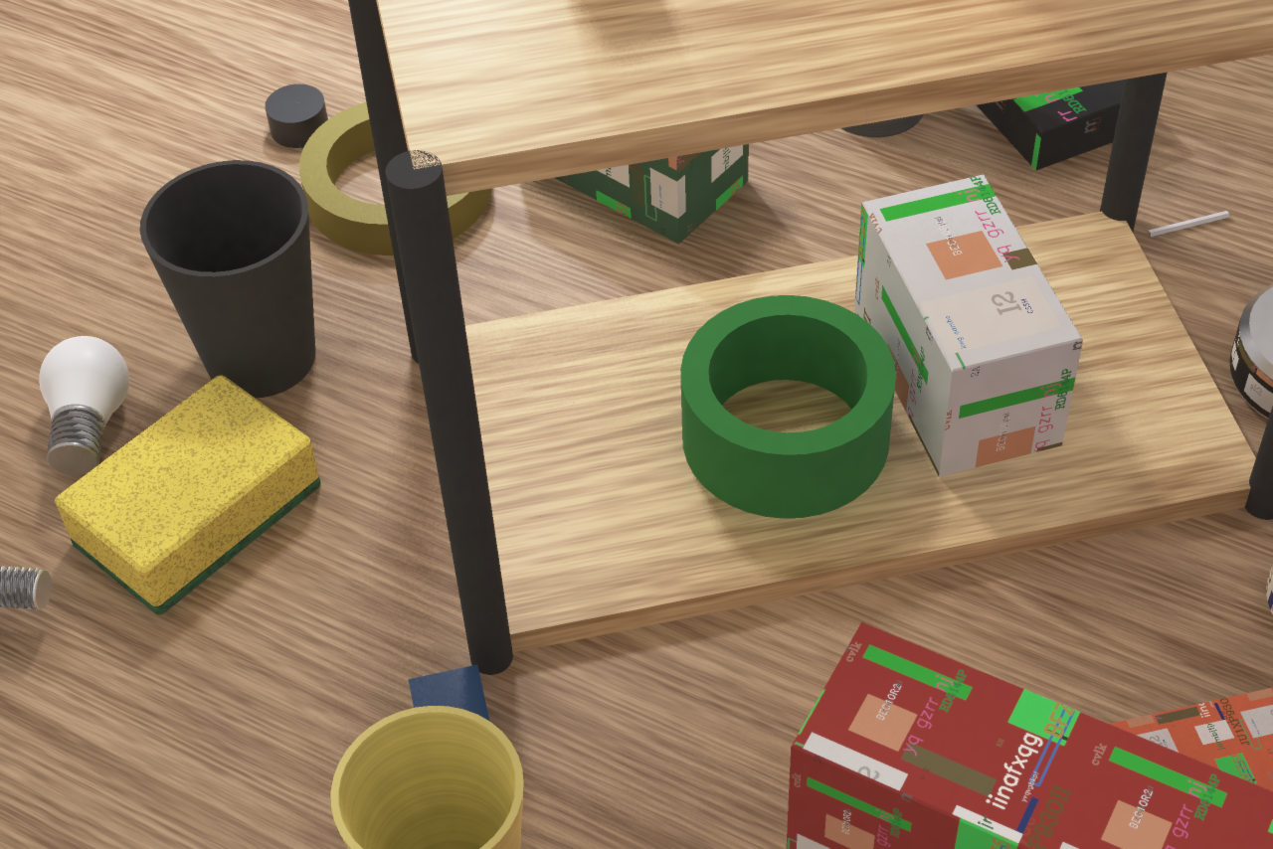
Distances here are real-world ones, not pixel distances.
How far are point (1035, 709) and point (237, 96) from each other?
2.356 feet

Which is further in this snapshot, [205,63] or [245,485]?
[205,63]

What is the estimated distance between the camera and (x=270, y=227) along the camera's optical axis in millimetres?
1033

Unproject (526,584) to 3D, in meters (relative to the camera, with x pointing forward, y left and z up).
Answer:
(0.941, 0.052, -0.075)

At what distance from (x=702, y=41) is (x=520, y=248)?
1.249 feet

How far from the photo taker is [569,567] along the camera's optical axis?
94.7 cm

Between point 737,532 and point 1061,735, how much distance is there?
0.32 meters

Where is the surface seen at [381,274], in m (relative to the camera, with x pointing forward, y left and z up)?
(1.099, 0.140, 0.082)

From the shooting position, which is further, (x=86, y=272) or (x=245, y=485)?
(x=86, y=272)

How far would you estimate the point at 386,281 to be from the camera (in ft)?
3.60

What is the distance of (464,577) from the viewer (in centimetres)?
87.0

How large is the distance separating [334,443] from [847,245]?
0.993ft

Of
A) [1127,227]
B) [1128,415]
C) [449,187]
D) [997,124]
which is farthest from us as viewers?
[997,124]

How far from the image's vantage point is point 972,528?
953 mm

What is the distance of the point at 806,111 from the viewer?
2.363 feet

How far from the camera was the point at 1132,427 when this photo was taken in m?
0.99

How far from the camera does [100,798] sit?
35.08 inches
